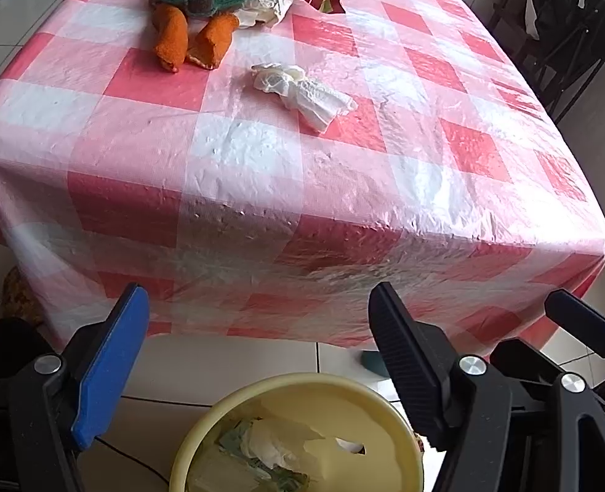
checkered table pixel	x=320, y=185
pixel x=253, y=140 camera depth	0.190 m.
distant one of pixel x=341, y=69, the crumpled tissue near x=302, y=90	Pixel x=341, y=69.
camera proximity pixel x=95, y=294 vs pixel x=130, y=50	Pixel x=130, y=50.
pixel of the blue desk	Blue desk not found.
